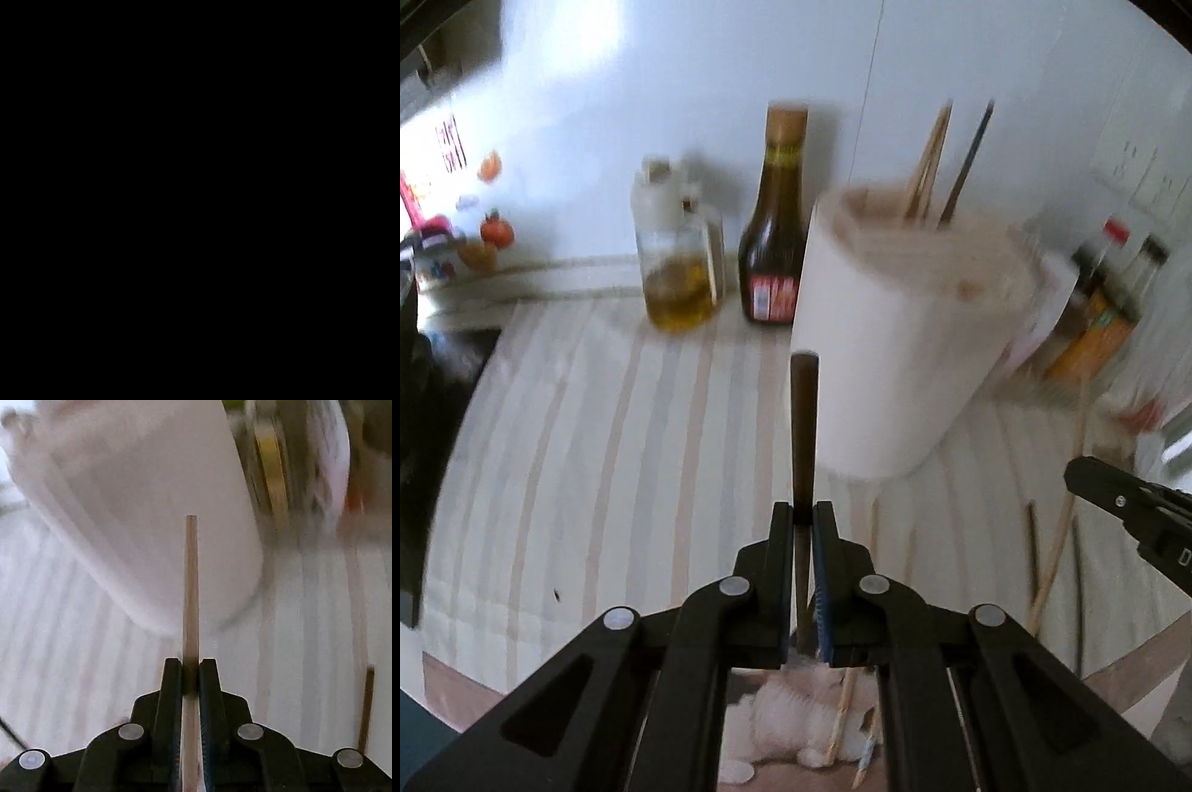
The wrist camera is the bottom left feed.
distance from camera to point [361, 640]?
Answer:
Depth: 240 mm.
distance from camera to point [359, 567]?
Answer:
Depth: 266 mm.
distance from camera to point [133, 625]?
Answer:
Depth: 306 mm.
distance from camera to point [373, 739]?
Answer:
Depth: 203 mm.
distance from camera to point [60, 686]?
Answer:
Depth: 298 mm.
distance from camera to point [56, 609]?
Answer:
Depth: 344 mm.
